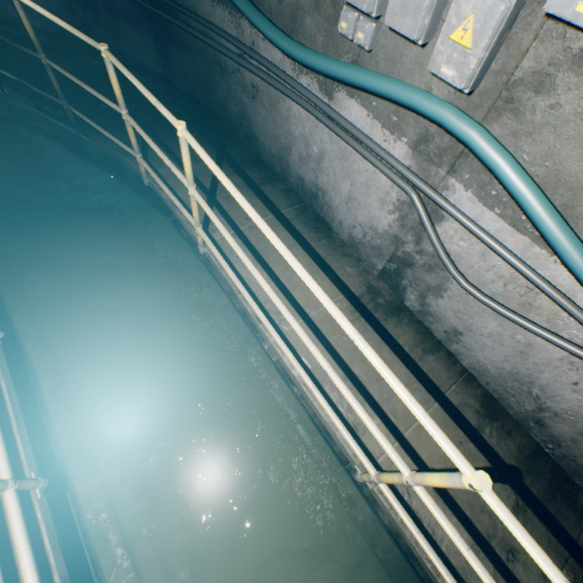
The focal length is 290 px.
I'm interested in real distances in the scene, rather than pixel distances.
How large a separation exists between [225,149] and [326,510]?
433 cm

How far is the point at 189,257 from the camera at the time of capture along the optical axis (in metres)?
3.95

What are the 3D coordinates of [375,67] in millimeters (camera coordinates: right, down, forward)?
(612, -1624, 2117)

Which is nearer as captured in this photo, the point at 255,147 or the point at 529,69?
the point at 529,69

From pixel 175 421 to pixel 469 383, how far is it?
2.89 m

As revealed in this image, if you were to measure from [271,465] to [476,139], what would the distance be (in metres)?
3.18

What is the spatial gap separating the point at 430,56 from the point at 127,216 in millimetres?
4164

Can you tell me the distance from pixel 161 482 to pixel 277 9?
14.4 ft

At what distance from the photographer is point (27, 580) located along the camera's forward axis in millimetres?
1442

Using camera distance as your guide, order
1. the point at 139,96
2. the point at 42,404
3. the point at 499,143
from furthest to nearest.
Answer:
the point at 139,96
the point at 42,404
the point at 499,143

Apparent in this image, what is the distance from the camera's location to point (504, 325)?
2230 mm

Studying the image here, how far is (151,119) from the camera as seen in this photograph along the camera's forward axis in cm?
401

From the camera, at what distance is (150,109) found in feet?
13.6

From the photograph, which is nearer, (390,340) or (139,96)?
(390,340)

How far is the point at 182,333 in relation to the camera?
3518 mm

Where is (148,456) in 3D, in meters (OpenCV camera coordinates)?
(-1.39, 1.60, 2.83)

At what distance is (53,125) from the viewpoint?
4.45 m

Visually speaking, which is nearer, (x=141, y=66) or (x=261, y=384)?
(x=261, y=384)

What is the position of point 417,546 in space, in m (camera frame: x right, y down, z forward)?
(0.85, 1.72, 1.97)

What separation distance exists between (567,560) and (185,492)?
301cm

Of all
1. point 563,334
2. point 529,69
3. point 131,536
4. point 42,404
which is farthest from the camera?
point 42,404

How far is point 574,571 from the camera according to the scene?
2.02m

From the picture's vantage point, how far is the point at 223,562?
2514mm
